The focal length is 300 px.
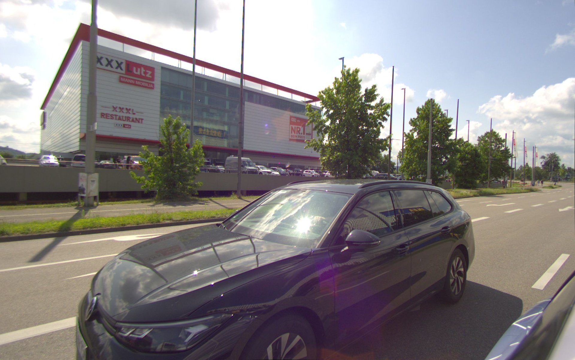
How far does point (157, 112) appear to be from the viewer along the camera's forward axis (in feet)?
230

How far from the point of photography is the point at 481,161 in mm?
43470

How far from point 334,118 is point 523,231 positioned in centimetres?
1721

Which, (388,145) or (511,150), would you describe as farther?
(511,150)

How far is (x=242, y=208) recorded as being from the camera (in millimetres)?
3370

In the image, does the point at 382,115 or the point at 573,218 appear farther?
the point at 382,115

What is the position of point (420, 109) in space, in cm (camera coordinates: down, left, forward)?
(-772, -1634, 3540)

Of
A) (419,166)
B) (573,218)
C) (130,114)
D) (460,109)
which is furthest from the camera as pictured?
(130,114)

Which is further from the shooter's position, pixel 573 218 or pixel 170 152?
pixel 170 152

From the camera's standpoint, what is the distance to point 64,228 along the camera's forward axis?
25.2 ft

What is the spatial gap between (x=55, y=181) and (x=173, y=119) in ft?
22.9

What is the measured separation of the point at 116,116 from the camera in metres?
64.3

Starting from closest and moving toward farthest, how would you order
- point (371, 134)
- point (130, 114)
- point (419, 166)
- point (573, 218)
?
point (573, 218) → point (371, 134) → point (419, 166) → point (130, 114)

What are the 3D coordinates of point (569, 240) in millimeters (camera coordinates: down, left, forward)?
(1516, -7099, 7388)

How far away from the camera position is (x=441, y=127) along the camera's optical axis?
108 feet

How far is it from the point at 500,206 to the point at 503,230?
9850 millimetres

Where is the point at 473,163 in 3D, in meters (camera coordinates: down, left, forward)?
(-1.76, -27.37, 42.77)

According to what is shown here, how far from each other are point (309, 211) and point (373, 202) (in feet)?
3.74

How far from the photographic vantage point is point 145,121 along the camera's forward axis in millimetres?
68545

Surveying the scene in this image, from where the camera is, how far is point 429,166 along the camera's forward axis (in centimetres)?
3271

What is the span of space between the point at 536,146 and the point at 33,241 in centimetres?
9916

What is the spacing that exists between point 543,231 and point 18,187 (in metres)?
21.4

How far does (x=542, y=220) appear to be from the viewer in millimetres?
10744
